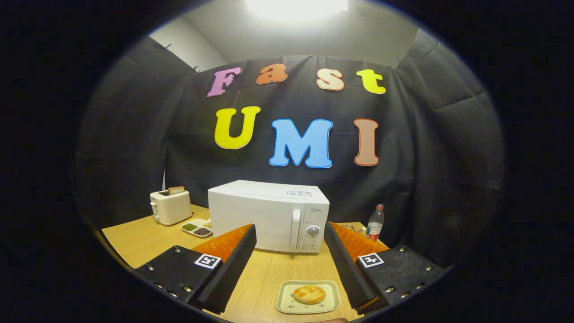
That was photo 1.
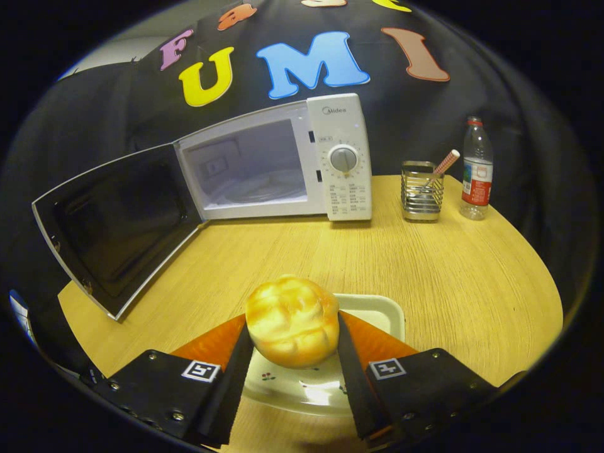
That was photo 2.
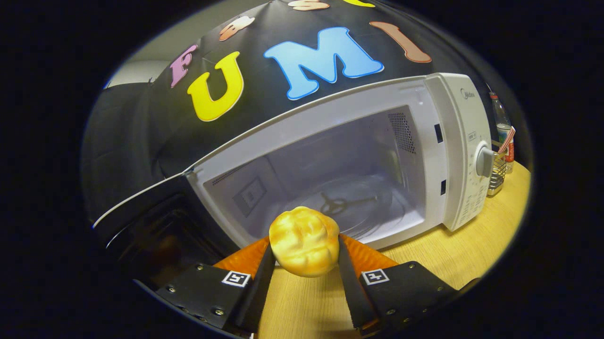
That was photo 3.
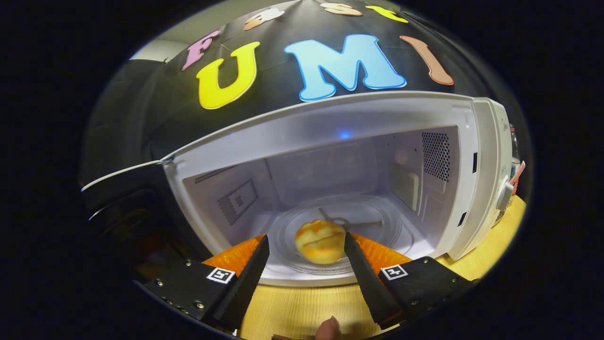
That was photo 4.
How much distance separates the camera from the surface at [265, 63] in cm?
around 37 cm

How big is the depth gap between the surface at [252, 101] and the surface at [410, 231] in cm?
around 24 cm

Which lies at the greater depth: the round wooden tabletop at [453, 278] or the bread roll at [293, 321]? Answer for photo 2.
the round wooden tabletop

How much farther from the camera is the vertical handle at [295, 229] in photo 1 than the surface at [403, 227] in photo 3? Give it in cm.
23 cm

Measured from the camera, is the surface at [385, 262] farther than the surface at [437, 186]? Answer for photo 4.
no

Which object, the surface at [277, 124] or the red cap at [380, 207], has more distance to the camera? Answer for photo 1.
the surface at [277, 124]

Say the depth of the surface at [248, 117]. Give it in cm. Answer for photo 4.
around 43 cm

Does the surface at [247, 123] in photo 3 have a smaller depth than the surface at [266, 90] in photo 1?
yes

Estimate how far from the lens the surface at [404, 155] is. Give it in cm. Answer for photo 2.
around 52 cm

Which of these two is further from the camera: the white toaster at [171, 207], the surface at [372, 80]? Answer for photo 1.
the surface at [372, 80]

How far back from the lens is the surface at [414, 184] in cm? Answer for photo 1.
around 60 cm

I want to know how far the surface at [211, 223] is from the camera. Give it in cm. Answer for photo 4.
around 16 cm

